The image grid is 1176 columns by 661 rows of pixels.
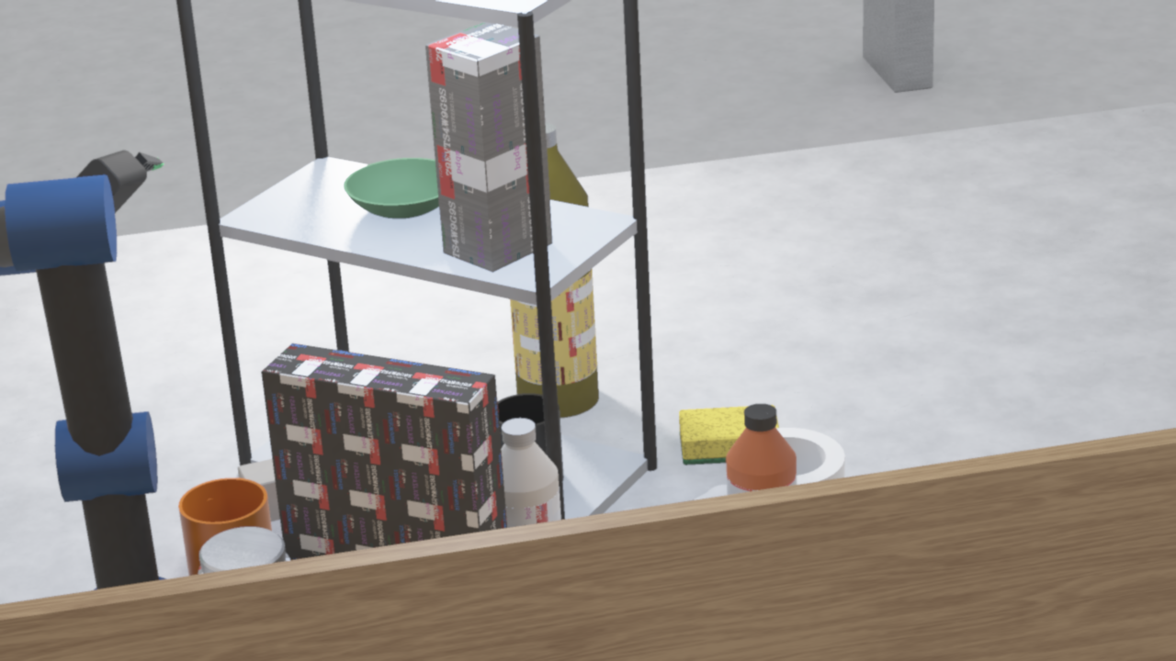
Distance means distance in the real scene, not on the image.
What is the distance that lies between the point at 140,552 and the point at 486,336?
652mm

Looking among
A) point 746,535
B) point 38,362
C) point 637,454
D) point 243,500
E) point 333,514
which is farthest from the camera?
point 38,362

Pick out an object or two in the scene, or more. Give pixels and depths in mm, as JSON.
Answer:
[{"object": "box", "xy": [483, 145], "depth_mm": 2088}]

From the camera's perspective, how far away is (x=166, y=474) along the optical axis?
2402 mm

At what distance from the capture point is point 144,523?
6.835 ft

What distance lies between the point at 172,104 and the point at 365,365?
3.299 m

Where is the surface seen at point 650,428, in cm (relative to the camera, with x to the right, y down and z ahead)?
(6.3, 9.8, 233.7)

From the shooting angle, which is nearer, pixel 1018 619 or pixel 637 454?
pixel 1018 619

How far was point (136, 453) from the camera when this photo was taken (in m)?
2.029

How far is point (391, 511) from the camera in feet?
6.623

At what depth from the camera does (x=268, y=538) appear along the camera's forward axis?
6.648ft

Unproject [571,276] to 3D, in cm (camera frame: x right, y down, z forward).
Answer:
(-1.5, -4.9, 214.3)

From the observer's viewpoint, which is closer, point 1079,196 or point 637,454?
point 637,454

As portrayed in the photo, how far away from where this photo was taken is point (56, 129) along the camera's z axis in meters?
5.075

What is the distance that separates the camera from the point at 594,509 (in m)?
2.275

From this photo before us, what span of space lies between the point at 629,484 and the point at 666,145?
100.68 inches

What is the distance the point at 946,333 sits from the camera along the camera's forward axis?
2.592 meters

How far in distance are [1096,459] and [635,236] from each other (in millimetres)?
675
